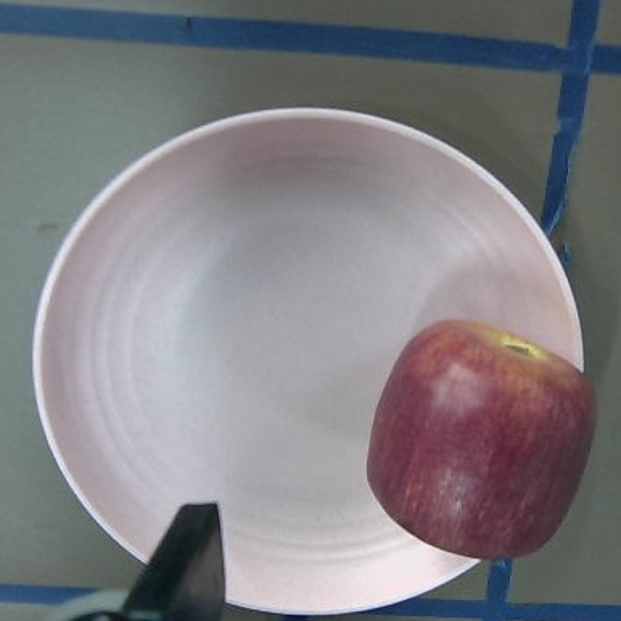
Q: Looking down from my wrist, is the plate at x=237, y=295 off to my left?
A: Yep
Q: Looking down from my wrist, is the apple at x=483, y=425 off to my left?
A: Nope
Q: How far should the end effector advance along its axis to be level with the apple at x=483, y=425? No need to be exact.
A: Around 7 centimetres
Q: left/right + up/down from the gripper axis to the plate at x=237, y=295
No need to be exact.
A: 7 centimetres left, then 3 centimetres up
